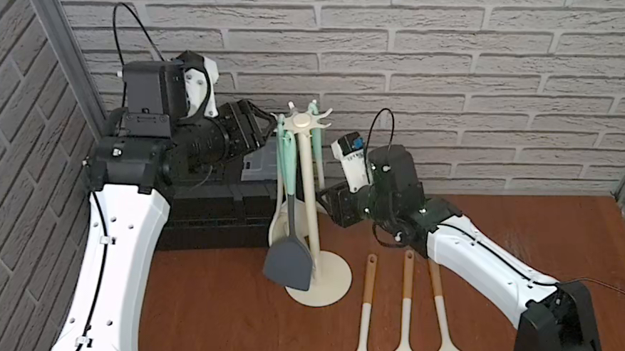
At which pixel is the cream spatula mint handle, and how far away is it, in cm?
(316, 136), 83.0 cm
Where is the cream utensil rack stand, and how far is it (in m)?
(331, 280), 1.066 m
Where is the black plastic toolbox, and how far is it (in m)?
(214, 216), 1.026 m
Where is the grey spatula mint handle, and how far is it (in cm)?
(288, 262), 91.6 cm
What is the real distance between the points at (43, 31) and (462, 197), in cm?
91.4
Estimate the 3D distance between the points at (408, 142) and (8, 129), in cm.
74.6
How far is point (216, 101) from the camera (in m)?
0.661
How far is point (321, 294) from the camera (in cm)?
104.7
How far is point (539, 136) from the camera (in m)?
1.153
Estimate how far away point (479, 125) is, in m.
1.133
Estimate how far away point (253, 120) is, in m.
0.668
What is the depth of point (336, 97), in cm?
106.7
